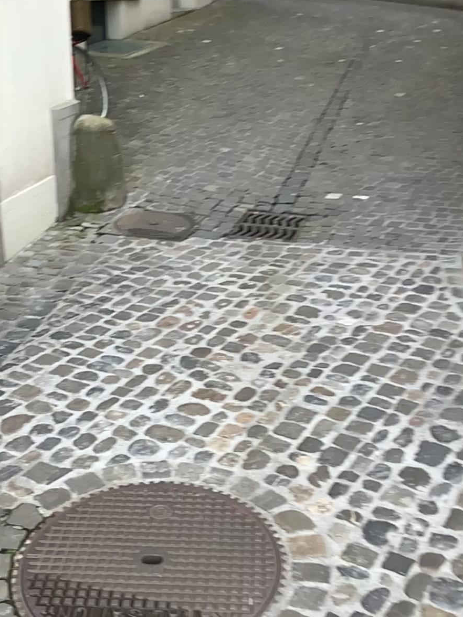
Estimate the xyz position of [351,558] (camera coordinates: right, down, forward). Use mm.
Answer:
(326, 675, 2242)

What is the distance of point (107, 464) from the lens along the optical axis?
2.66m

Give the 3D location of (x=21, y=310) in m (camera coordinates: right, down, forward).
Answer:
(-0.96, 0.01, 3.80)

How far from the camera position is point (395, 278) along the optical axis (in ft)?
13.5

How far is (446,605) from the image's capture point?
6.81ft

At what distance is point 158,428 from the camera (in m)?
2.85

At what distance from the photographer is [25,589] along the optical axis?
211cm

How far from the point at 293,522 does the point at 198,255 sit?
233 centimetres

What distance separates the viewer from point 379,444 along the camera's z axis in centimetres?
276

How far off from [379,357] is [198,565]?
1.39 metres

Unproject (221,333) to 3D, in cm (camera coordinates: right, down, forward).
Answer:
(-4, 11, 355)

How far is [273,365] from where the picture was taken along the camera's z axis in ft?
10.7

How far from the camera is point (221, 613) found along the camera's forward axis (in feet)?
6.74

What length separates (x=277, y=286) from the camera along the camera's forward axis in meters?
4.04
